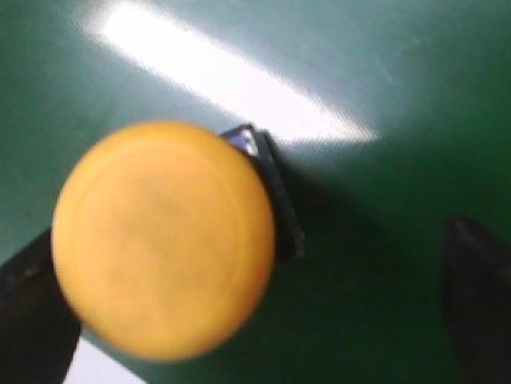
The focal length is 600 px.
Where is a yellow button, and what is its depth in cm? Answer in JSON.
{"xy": [164, 237], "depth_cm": 8.5}
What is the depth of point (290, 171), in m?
0.169
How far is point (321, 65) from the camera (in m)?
0.171
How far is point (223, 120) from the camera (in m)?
0.174
